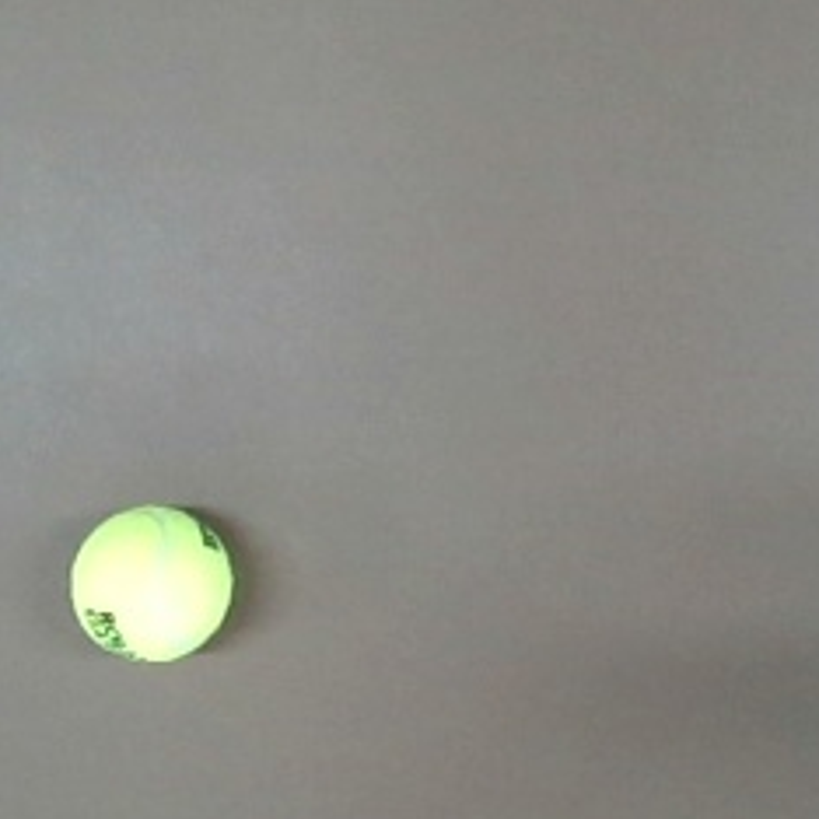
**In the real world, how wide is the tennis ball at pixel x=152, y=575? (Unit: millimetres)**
Approximately 66 mm

